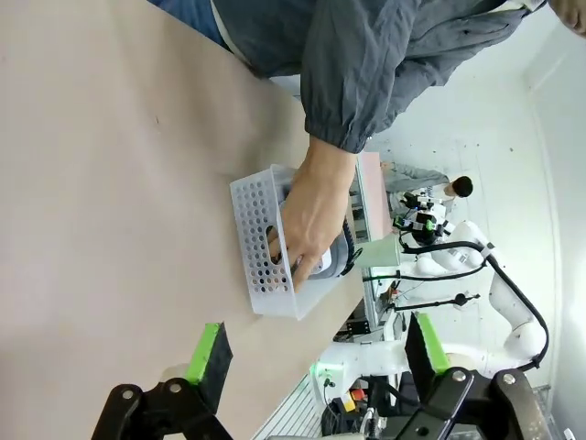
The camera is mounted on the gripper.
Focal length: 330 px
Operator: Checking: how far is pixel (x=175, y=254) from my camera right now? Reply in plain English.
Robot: The distance from the camera to pixel (x=175, y=254) is 35.0 cm.
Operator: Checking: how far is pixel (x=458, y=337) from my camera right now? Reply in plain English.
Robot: The distance from the camera to pixel (x=458, y=337) is 328.3 cm.
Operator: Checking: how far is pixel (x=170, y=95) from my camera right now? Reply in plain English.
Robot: The distance from the camera to pixel (x=170, y=95) is 36.8 cm.
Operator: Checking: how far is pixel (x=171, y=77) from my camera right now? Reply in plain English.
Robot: The distance from the camera to pixel (x=171, y=77) is 37.1 cm.
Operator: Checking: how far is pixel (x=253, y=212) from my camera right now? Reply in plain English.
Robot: The distance from the camera to pixel (x=253, y=212) is 45.5 cm.
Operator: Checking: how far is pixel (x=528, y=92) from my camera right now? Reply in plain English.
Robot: The distance from the camera to pixel (x=528, y=92) is 278.9 cm.
